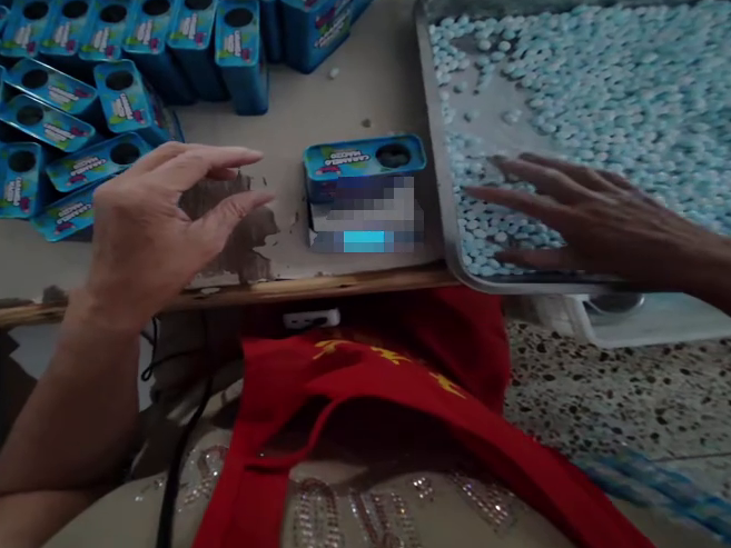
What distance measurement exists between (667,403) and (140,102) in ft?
5.237

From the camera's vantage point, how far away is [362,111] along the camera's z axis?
0.345 m

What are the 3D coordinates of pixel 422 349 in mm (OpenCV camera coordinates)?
(56, 104, 436)

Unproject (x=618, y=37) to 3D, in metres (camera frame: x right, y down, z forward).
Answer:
(0.252, -0.317, 0.381)

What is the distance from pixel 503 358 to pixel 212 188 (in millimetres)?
413

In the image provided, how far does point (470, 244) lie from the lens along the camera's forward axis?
358mm

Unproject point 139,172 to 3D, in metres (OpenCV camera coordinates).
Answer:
(-0.113, -0.067, 0.154)

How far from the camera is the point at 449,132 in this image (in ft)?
1.160

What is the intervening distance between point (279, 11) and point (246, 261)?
0.967ft

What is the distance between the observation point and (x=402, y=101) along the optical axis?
0.358 m

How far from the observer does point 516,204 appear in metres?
0.316

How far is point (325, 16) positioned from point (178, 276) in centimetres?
31.1

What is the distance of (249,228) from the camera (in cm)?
33.0

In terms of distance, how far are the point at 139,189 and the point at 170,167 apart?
0.022m

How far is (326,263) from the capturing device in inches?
13.71

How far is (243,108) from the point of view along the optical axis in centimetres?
31.5

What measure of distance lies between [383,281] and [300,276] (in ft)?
0.260

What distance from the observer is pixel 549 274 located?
36.7cm
